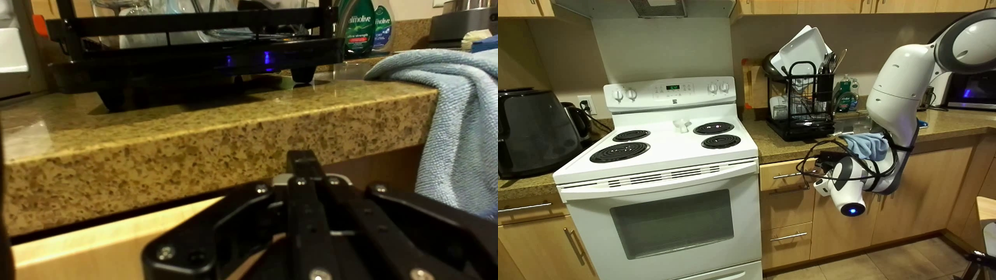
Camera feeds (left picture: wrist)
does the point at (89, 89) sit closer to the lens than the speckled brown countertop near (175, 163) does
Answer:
no
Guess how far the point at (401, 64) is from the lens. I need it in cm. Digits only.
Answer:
26.8
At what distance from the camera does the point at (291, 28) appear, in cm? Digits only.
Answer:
30.4
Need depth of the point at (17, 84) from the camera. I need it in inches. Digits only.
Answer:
20.6
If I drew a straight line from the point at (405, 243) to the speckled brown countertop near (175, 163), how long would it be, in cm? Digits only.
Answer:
12.0
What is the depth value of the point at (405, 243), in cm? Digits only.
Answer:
8.0
